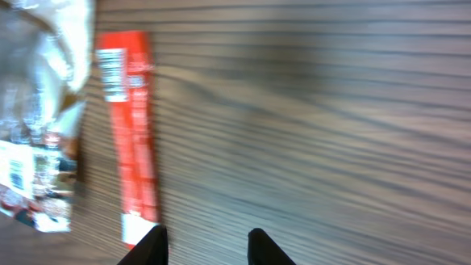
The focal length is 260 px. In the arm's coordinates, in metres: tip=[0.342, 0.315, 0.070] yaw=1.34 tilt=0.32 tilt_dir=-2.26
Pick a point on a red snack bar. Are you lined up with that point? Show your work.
Red snack bar: pixel (124, 53)
Spot straight below the gripper: (245, 166)
Offset right in the picture ≈ -0.075 m
Offset up in the picture ≈ 0.068 m
Picture right, in the arm's axes = (cos(yaw), sin(yaw)) = (cos(1.34), sin(1.34)) = (0.229, 0.973)
Picture up, in the arm's axes = (-sin(yaw), cos(yaw)) = (-0.973, 0.229)
Move = offset right × picture right + offset up × picture up = -0.075 × (0.229, 0.973) + 0.068 × (-0.973, 0.229) = (-0.083, -0.057) m
Goal = tip + move = (0.342, 0.315) + (-0.083, -0.057) = (0.259, 0.258) m
Length of the move = √((-0.083)² + (-0.057)²) = 0.101 m
Lined up (within 0.02 m)? 0.101 ≥ 0.02, so no
